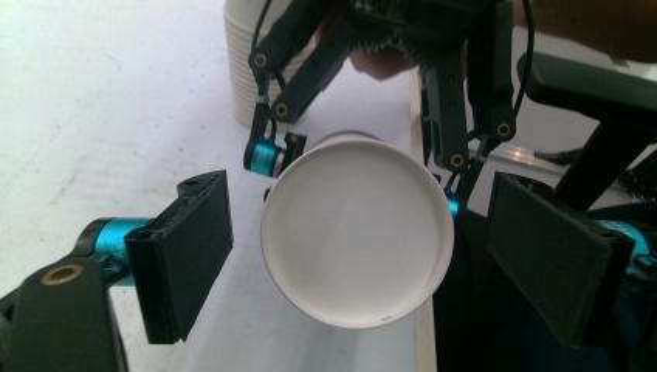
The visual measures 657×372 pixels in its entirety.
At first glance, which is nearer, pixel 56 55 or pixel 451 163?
pixel 451 163

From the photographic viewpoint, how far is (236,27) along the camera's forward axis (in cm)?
24.6

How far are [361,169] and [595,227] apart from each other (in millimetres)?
55

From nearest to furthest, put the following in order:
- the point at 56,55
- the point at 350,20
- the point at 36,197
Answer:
the point at 350,20 < the point at 36,197 < the point at 56,55

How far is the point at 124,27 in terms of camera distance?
39.5 cm

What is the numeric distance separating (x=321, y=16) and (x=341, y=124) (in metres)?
0.192

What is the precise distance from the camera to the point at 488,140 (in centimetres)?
14.0

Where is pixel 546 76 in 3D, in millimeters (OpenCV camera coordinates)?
(222, -109, 337)

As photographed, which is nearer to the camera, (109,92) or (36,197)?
(36,197)

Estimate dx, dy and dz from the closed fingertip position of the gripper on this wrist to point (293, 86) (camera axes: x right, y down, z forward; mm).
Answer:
(-25, -48, 27)

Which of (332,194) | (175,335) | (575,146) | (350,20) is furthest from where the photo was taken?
(575,146)

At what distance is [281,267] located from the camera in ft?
0.323

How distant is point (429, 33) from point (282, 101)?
0.210 ft

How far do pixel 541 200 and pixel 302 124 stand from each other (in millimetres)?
260

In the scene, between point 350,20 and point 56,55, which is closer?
point 350,20

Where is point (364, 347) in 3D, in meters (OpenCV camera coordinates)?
(0.022, 0.097, 0.198)

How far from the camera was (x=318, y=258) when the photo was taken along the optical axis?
99mm

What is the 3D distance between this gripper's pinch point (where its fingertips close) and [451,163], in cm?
5.2

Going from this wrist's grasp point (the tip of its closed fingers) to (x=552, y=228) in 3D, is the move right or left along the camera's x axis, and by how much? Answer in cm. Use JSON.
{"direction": "right", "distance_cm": 4.0}

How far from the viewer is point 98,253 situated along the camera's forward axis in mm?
75

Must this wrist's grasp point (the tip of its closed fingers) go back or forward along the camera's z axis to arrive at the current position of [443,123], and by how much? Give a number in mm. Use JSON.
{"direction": "forward", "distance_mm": 26}

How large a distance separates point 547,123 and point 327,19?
146.8 cm

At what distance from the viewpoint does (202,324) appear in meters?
0.195

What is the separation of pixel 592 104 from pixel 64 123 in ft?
1.628

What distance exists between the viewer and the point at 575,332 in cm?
6.8

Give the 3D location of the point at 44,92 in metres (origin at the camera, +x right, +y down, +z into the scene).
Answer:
(-0.261, -0.085, 0.306)

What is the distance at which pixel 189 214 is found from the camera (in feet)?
0.258
